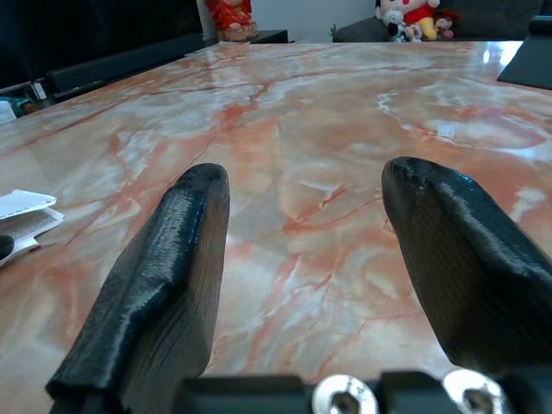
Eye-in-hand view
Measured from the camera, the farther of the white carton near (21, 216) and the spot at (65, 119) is the spot at (65, 119).
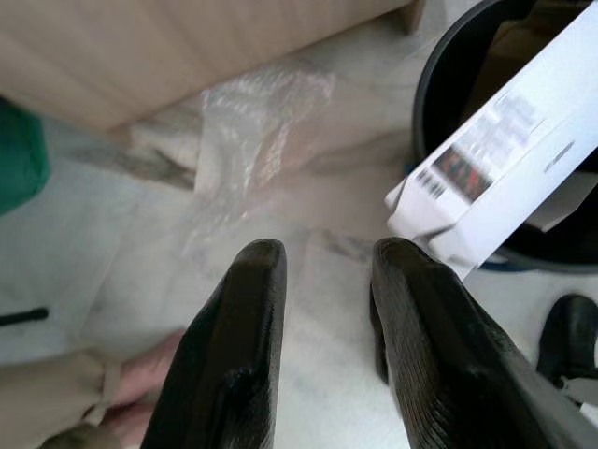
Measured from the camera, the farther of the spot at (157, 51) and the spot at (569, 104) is the spot at (157, 51).
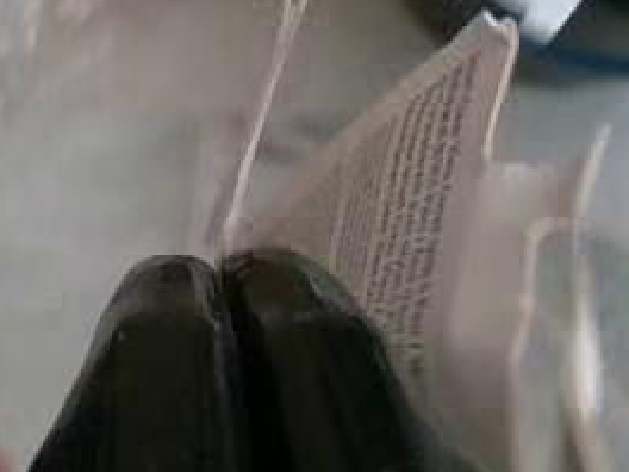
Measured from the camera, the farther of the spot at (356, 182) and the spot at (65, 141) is the spot at (65, 141).
